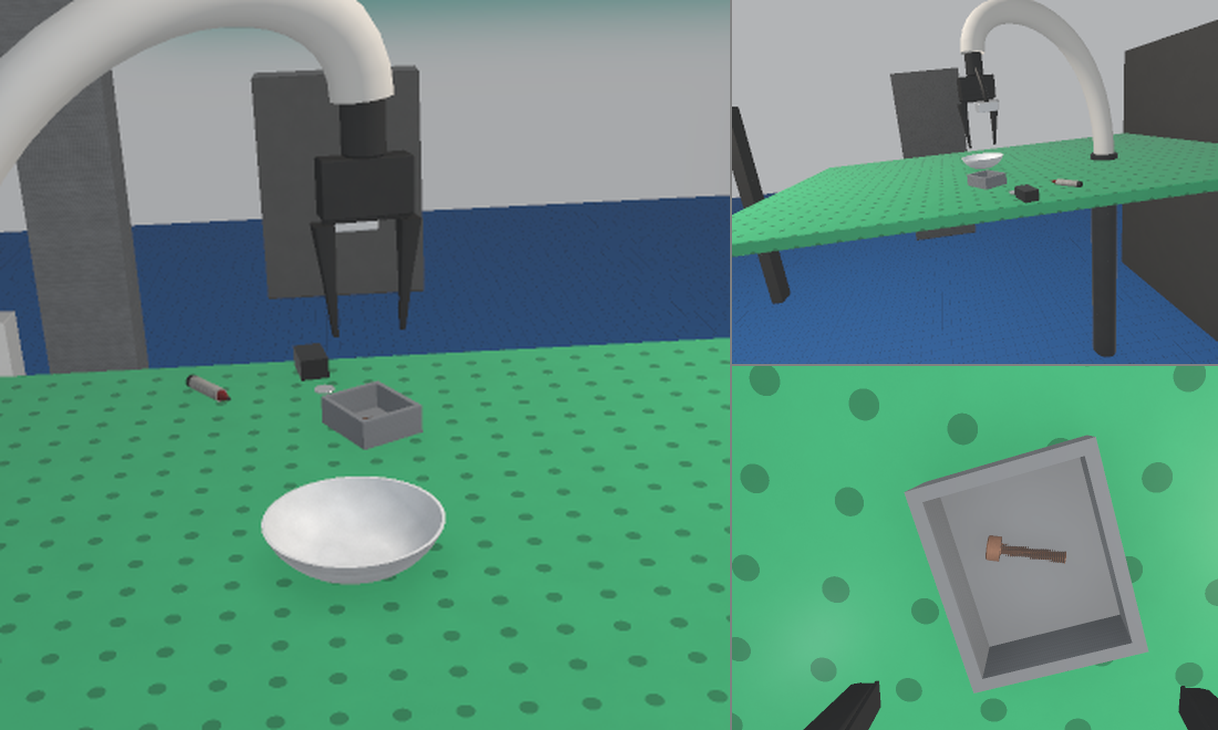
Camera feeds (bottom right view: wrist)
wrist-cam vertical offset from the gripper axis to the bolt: up 0.3 in
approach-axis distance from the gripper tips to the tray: 4.4 in
